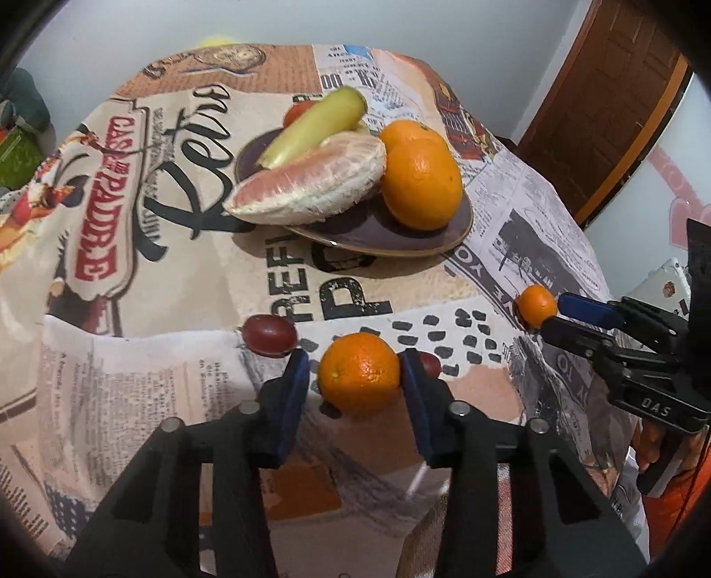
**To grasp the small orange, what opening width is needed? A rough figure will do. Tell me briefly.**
4 centimeters, roughly.

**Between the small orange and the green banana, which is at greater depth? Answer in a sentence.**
It's the green banana.

